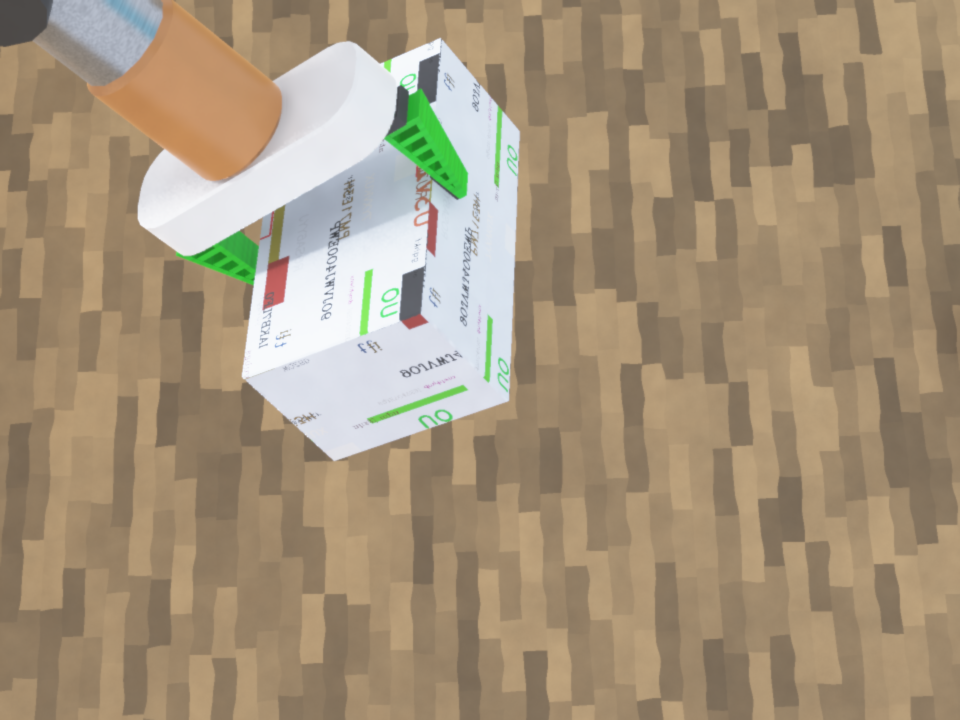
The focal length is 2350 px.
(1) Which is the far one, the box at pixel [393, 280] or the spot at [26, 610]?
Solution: the spot at [26, 610]
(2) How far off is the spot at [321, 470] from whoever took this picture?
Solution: 2.25 m
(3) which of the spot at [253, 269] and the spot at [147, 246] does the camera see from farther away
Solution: the spot at [147, 246]
